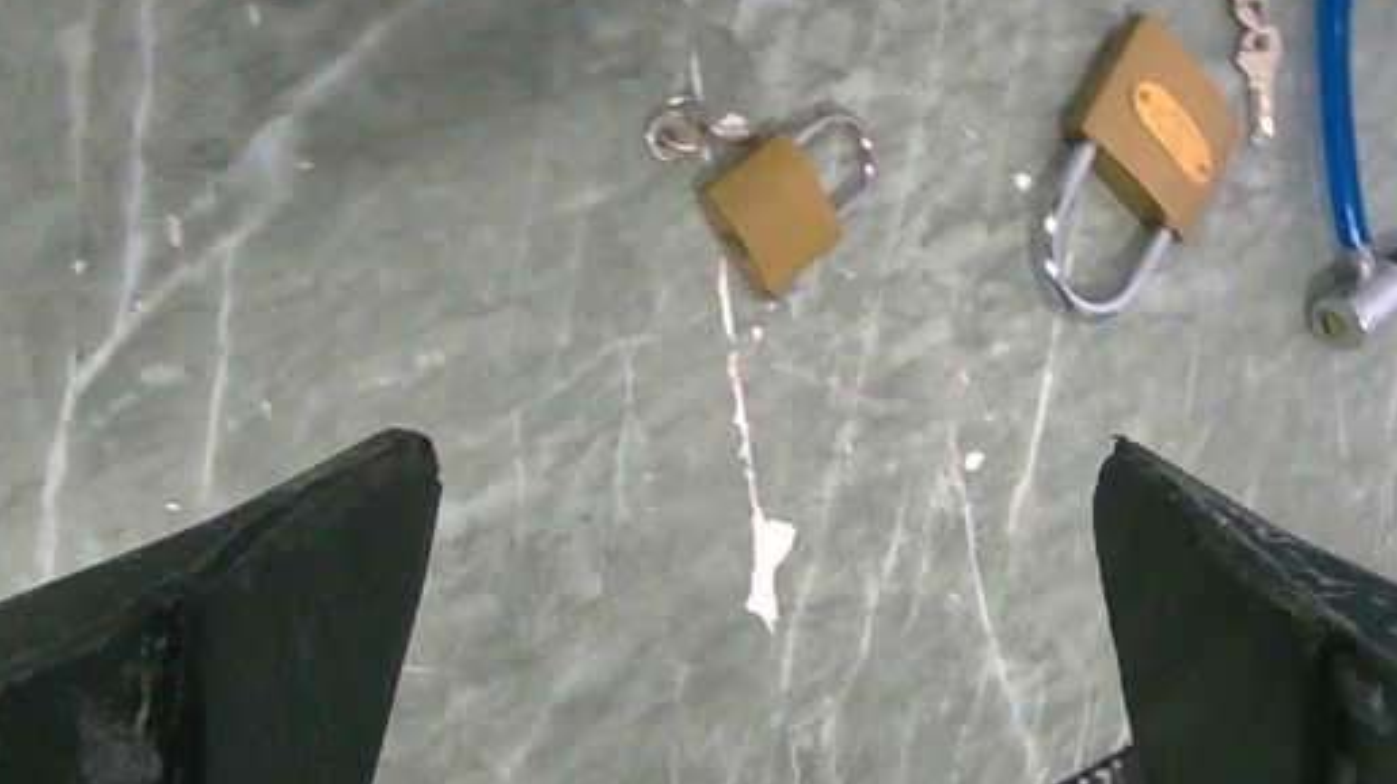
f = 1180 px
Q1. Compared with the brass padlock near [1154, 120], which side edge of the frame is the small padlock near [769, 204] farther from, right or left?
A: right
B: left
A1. A

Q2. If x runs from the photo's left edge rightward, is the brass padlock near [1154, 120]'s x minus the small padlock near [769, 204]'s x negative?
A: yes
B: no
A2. B

